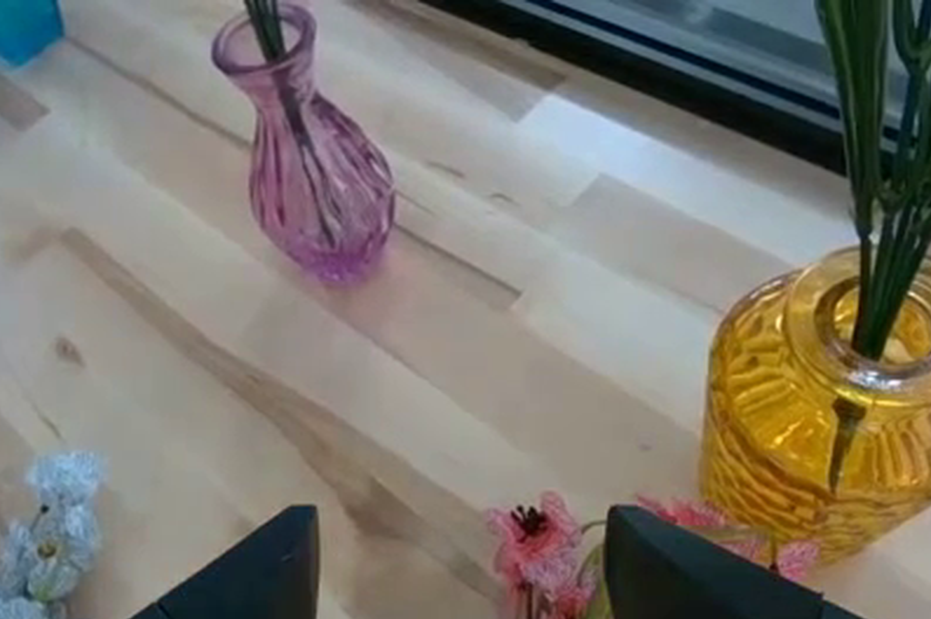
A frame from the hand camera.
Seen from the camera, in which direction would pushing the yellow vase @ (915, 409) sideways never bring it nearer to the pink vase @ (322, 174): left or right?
Right
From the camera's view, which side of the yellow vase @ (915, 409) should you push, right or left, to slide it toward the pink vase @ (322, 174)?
Right
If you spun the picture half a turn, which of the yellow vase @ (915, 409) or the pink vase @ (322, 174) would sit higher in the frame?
The yellow vase
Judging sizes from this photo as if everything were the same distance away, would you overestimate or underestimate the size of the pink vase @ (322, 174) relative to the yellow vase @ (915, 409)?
Underestimate
